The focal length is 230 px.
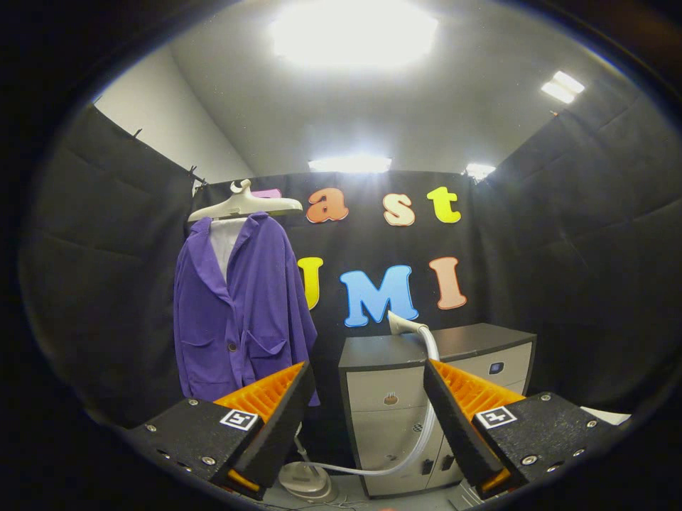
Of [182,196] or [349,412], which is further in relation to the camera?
[182,196]

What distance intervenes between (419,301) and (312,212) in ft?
2.525

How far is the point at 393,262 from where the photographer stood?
1.103 metres

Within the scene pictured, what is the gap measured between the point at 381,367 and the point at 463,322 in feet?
2.322

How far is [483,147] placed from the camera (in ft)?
8.255

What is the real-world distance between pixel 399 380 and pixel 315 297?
70.2 centimetres

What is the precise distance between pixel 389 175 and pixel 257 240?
1.032 m

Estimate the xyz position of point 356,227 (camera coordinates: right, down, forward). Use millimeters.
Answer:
(81, -167, 1198)

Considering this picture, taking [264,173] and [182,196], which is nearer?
[182,196]

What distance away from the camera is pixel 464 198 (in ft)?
3.793

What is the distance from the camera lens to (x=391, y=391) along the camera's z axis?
0.425m

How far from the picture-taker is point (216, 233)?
0.592 metres

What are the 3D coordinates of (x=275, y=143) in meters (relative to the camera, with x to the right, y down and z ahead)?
(-0.918, -1.706, 2.699)

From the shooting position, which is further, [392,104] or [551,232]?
[392,104]

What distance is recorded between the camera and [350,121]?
7.607ft

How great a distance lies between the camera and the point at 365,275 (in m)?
1.101

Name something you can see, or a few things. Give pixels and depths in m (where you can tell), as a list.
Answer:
- purple jacket (241, 312): 0.496 m
- pale hanger (246, 204)
- grey cabinet (389, 385): 0.428 m
- garment steamer (401, 323): 0.710 m

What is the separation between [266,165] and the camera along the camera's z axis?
3.204m
